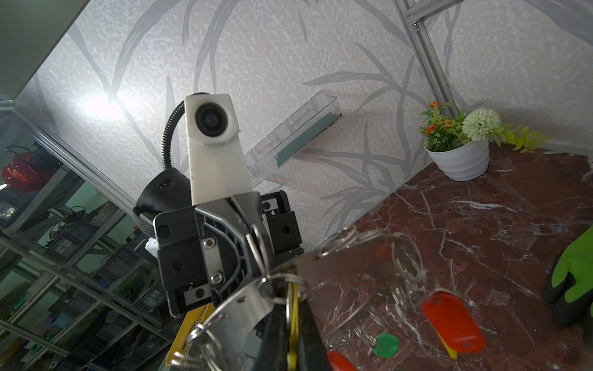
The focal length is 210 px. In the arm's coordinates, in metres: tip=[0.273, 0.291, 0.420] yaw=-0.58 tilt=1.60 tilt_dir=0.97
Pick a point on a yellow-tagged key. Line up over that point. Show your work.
Yellow-tagged key: at (293, 324)
Spot straight below the gripper: (286, 306)
Error right in the picture: about 0.010 m
Error up in the picture: about -0.017 m
Picture right, in the arm's axes = (cos(yaw), sin(yaw)) = (cos(-0.58), sin(-0.58)) = (0.836, -0.548)
Picture up, in the arm's axes = (-sin(yaw), cos(yaw)) = (0.548, 0.836)
Move = error right * picture right + error up * picture up = 0.010 * (0.836, -0.548) + (-0.017) * (0.548, 0.836) = (-0.001, -0.020) m
Goal = tip + move = (0.273, 0.291) + (-0.001, -0.020) = (0.272, 0.271) m
Length of the move = sqrt((-0.001)^2 + (-0.020)^2) = 0.02002 m
Lined up already (within 0.02 m)? 0.02002 >= 0.02, so no
